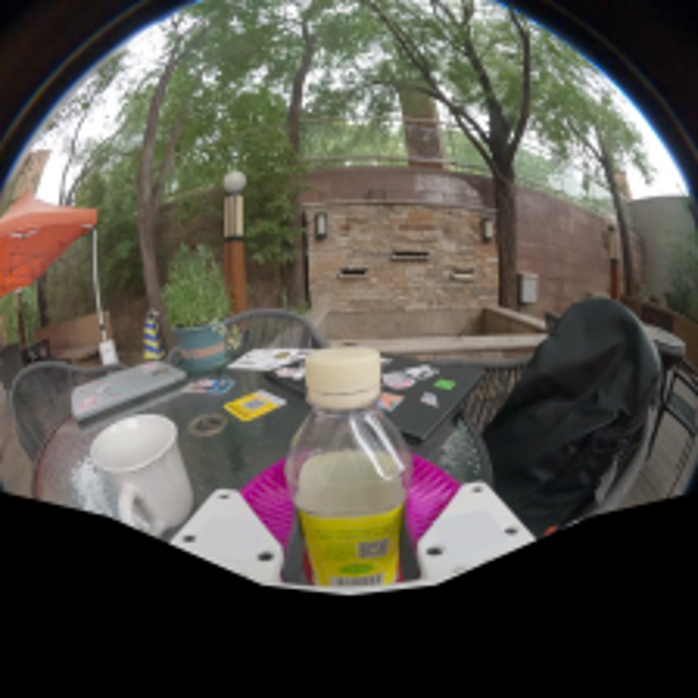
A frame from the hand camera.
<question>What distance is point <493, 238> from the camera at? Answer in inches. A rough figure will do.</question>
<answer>Roughly 118 in.</answer>
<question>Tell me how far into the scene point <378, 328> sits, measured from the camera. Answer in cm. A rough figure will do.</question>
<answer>Approximately 335 cm.</answer>
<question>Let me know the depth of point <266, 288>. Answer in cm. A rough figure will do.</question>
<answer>310 cm or so.</answer>
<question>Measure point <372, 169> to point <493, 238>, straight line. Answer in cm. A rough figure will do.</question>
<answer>180 cm or so.</answer>
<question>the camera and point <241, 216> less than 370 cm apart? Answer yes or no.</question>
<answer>yes</answer>
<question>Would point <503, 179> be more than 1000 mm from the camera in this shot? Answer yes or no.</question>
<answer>yes</answer>
